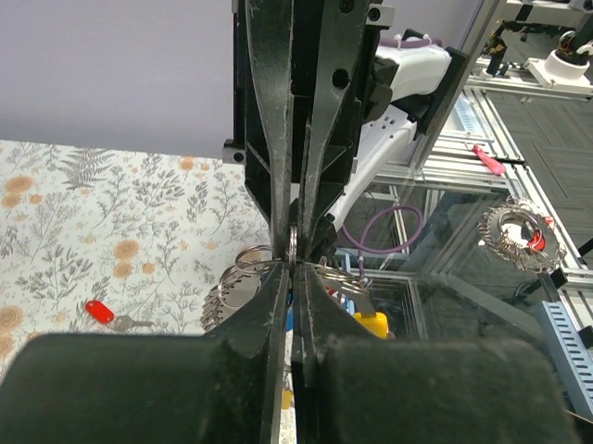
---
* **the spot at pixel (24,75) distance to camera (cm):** 67.6
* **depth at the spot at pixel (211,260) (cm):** 60.1
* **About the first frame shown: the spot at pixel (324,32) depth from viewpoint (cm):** 15.7
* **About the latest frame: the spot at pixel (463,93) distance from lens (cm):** 105.8
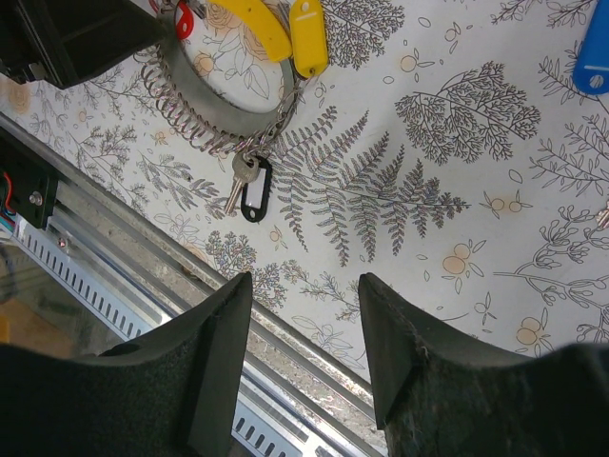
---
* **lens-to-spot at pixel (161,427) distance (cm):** 6.3
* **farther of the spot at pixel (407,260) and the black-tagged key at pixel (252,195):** black-tagged key at pixel (252,195)
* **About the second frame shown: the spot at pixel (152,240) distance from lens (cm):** 33.0
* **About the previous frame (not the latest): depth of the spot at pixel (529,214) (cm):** 73.6
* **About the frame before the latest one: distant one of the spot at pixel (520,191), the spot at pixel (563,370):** spot at pixel (520,191)
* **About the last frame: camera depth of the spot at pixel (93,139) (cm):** 33.7
